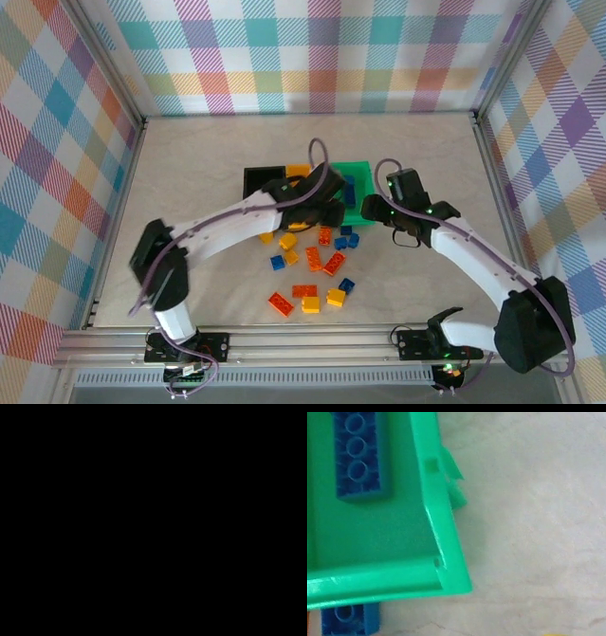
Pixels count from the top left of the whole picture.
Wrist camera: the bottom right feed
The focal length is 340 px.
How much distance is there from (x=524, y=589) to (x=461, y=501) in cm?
6.5

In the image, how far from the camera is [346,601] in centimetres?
18.8

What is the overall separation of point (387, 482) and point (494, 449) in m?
0.07

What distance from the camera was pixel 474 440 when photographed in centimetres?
22.3

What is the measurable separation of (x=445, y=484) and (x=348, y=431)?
4.18 inches

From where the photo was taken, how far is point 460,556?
0.16 m

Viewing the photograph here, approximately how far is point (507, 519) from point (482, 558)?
2.8cm

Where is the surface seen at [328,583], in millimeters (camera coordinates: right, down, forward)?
(-73, 34, 183)

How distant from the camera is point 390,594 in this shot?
0.603 feet

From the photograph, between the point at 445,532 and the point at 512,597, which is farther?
the point at 512,597

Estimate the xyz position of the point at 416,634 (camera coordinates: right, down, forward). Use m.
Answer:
(-0.026, 0.070, 0.214)

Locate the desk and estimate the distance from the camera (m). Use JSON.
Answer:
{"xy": [551, 490], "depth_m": 0.210}

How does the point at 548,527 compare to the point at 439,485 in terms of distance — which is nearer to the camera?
the point at 439,485

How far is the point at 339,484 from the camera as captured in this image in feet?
0.69

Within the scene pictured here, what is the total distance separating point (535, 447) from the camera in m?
0.21

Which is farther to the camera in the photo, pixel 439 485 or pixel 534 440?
pixel 534 440

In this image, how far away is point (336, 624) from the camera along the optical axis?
204 mm

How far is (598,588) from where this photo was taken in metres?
0.20
